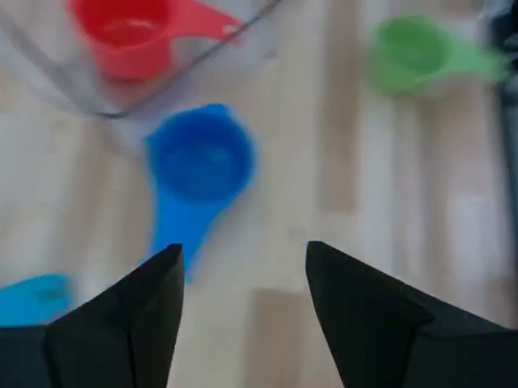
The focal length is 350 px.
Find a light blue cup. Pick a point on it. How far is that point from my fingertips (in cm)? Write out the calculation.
Where the fingertips would meet: pixel (244, 258), depth ~ 11.0 cm
Light blue cup: pixel (201, 149), depth ~ 31.5 cm
Ahead = object depth - fingertip depth = 31.5 - 11.0 = 20.5 cm
Right of the fingertips ~ -2.0 cm
Down from the fingertips ~ -6.3 cm
Distance = sqrt(ahead**2 + right**2 + down**2) = sqrt(20.5**2 + (-2.0)**2 + (-6.3)**2) = 21.5 cm
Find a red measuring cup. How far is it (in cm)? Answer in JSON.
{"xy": [131, 27], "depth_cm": 33.6}
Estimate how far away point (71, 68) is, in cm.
33.5
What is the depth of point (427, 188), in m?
0.328
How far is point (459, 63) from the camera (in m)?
0.327
